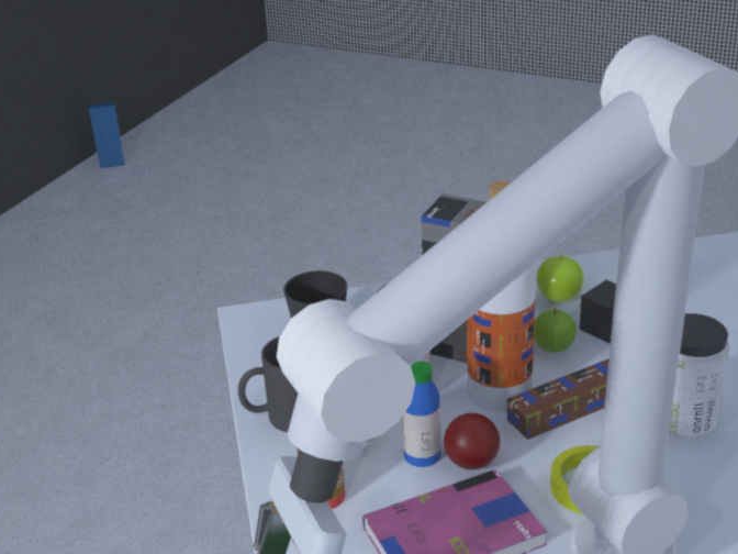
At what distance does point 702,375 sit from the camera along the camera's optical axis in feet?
4.534

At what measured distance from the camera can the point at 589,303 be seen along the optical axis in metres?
1.622

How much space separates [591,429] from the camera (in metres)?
1.465

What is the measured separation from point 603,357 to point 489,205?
27.22 inches

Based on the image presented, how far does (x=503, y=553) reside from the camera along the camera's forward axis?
4.177 feet

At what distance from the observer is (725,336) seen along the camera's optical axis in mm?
1383

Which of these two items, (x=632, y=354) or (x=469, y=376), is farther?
(x=469, y=376)

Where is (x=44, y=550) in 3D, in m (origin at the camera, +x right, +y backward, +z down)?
(-0.728, -2.594, 0.613)

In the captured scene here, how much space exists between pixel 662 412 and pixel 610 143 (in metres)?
0.311

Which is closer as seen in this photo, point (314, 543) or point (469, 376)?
point (314, 543)

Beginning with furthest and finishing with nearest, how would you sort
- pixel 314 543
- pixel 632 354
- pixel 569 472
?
pixel 569 472 → pixel 632 354 → pixel 314 543

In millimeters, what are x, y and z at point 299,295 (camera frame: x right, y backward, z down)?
(-100, -1647, 26)

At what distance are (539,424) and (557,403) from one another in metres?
0.035

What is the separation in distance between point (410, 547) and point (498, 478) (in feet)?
0.502

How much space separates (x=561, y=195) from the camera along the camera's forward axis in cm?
94.6

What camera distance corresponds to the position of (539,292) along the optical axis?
68.84 inches

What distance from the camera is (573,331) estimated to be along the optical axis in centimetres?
158.9

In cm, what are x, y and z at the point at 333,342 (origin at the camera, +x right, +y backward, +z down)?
(-2.9, -94.4, 5.4)

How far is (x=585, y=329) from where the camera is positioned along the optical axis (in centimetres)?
164.7

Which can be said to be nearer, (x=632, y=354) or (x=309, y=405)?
(x=309, y=405)

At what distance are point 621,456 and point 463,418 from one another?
280 millimetres

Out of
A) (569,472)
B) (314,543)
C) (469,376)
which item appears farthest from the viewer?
(469,376)

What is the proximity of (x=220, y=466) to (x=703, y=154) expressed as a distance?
2037 millimetres
